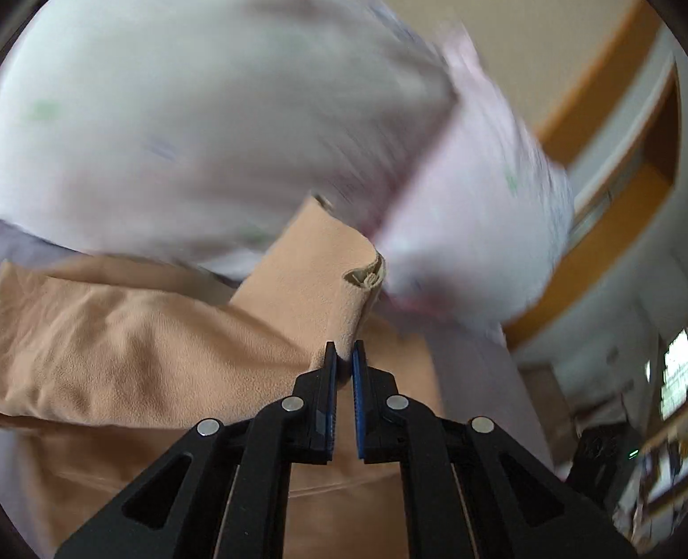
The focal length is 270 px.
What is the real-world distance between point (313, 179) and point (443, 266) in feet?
0.76

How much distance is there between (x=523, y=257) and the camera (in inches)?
15.52

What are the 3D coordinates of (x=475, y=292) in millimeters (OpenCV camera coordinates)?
(227, 22, 435)

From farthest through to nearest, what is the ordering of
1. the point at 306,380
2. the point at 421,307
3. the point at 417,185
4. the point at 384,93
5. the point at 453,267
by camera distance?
the point at 421,307
the point at 453,267
the point at 417,185
the point at 384,93
the point at 306,380

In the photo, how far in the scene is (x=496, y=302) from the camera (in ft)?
1.54

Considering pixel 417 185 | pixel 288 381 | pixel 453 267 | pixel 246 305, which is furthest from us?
pixel 453 267

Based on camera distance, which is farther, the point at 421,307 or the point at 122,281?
the point at 421,307

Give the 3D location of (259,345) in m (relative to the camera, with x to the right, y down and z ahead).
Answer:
(-0.051, 0.040, 0.158)

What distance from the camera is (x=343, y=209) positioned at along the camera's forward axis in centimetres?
29.4

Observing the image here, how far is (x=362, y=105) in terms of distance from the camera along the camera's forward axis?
0.21 meters

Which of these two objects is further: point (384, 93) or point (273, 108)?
point (384, 93)

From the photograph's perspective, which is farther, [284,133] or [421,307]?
[421,307]

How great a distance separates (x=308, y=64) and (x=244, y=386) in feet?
0.78

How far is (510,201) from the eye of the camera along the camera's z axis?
0.33 m

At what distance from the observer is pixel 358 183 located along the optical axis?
10.91 inches

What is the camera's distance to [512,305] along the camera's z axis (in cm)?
48.7

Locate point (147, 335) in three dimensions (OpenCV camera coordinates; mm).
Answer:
(-112, 32, 125)

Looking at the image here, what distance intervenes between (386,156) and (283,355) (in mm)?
224

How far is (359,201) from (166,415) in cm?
27.2

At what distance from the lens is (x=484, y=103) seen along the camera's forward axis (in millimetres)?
285

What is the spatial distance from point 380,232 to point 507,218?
0.634ft

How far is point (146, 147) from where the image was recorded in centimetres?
15.3

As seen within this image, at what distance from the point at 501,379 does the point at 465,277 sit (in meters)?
0.25
